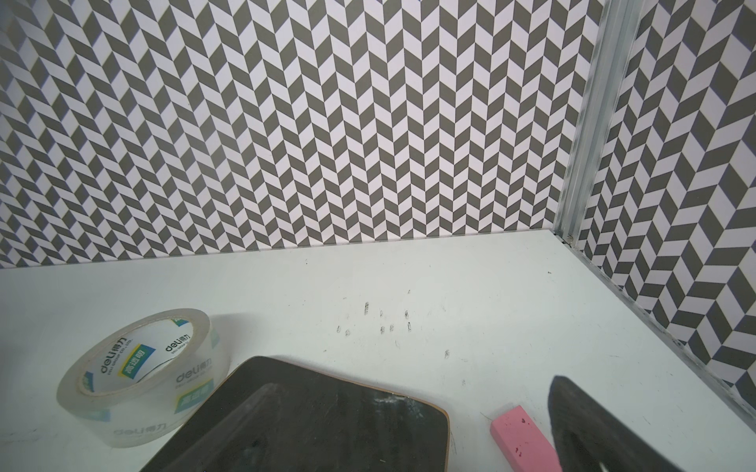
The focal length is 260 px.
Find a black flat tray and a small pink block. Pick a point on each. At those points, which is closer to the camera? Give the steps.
Black flat tray: at (327, 420), depth ~ 20.9 cm
Small pink block: at (519, 439), depth ~ 18.5 cm
Comparison: 18.5 < 20.9
Closer: small pink block
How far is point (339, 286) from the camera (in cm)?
36.7
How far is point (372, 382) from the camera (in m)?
0.244
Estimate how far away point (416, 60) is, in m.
0.367
